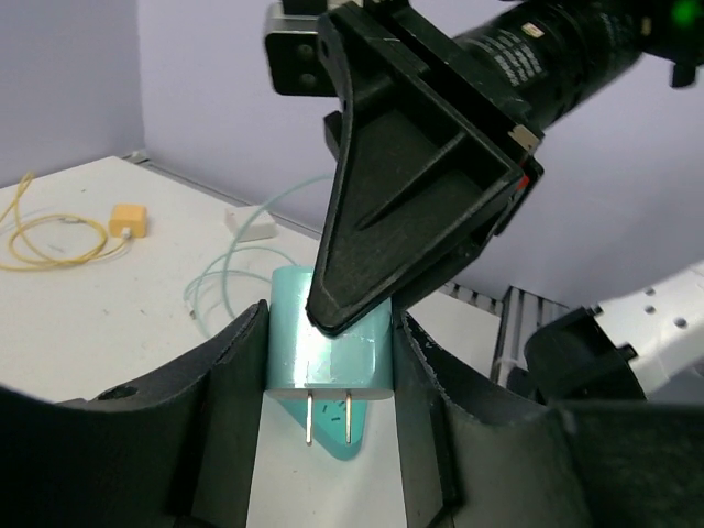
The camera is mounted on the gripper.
What is the distance between the camera and the point at (131, 54)? [centimetres] Answer: 71.2 cm.
how far away is the point at (260, 473) from the camera in this shot
[centimetres] Answer: 34.9 cm.
Of the point at (297, 64) and the point at (564, 122), which is a longer way from the camera? Answer: The point at (564, 122).
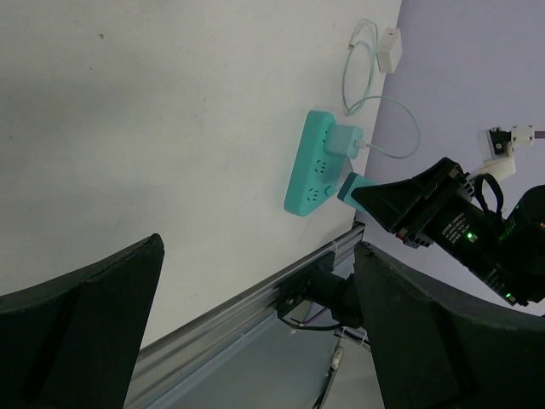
What is the distance between the camera and the point at (31, 300)? [centimetres] Answer: 7.8 cm.
how far away is the point at (157, 229) from the camera in this shot
[centimetres] Answer: 30.9 cm.
Of the point at (351, 376) and the point at (88, 275), which is a longer way from the camera? Answer: The point at (351, 376).
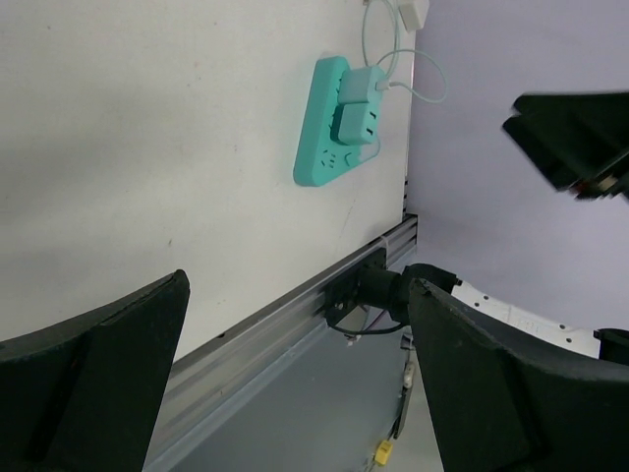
What is the distance between the camera and the point at (525, 268)? [centimetres] Answer: 76.2 cm.
how far away is the point at (233, 414) from the camera in this shot
[centimetres] Answer: 42.1 cm.
Of the point at (386, 41) and the point at (350, 382), which is a longer way from the camera? Answer: The point at (350, 382).
